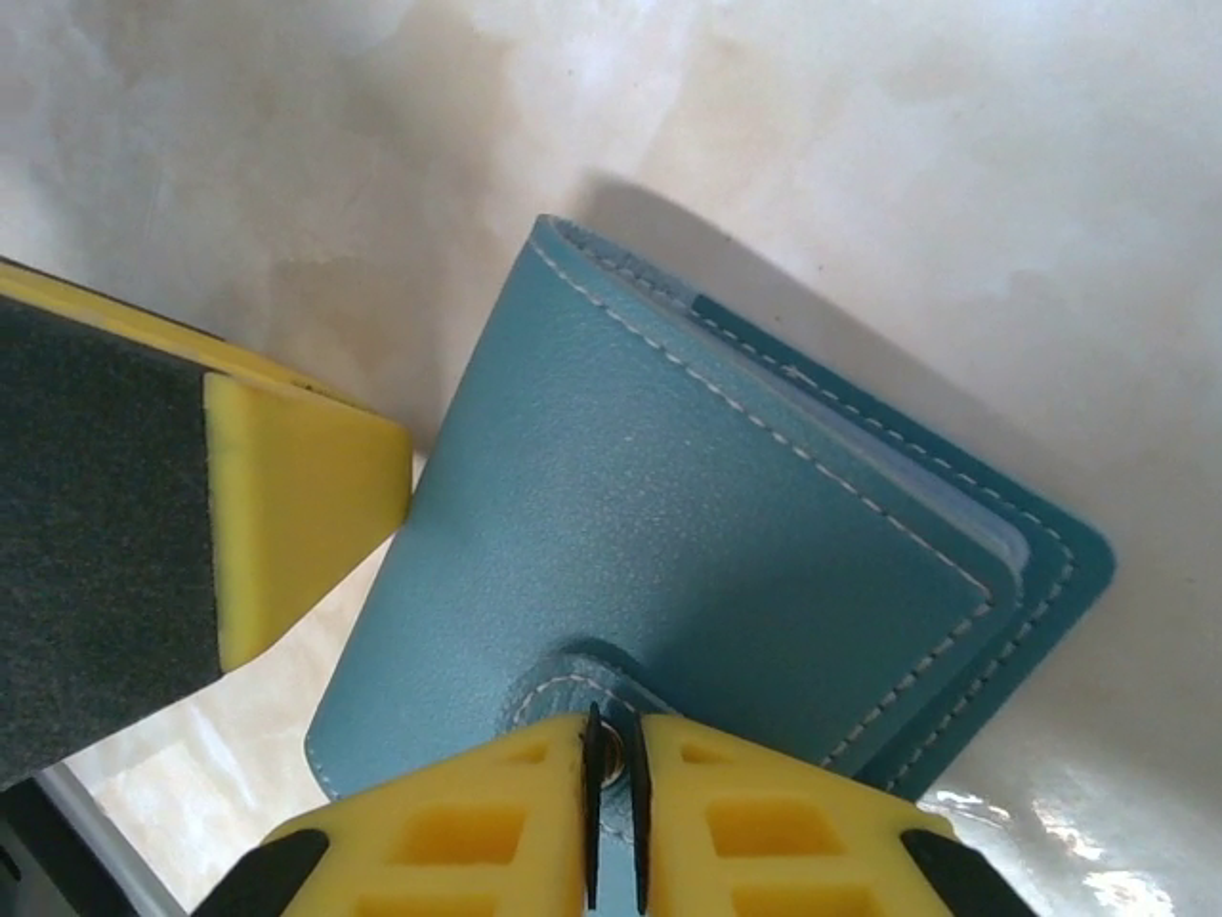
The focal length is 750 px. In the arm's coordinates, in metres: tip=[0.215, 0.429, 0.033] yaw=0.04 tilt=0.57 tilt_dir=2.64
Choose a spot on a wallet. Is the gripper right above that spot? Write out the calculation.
Wallet: at (673, 516)
Going straight down, the gripper lands at: (618, 748)
Offset right in the image ≈ 0.005 m
Offset up in the image ≈ 0.030 m
Image right, in the arm's axes = (cos(yaw), sin(yaw)) = (cos(0.04), sin(0.04)) = (0.999, 0.040)
Image up, in the arm's axes = (-sin(yaw), cos(yaw)) = (-0.040, 0.999)
Move = offset right * image right + offset up * image up = 0.005 * (0.999, 0.040) + 0.030 * (-0.040, 0.999) = (0.004, 0.030) m
New position = tip + move = (0.215, 0.429) + (0.004, 0.030) = (0.219, 0.459) m
Length of the move = sqrt(0.004^2 + 0.030^2) = 0.030 m
Lined up (within 0.02 m)? 0.030 >= 0.02, so no
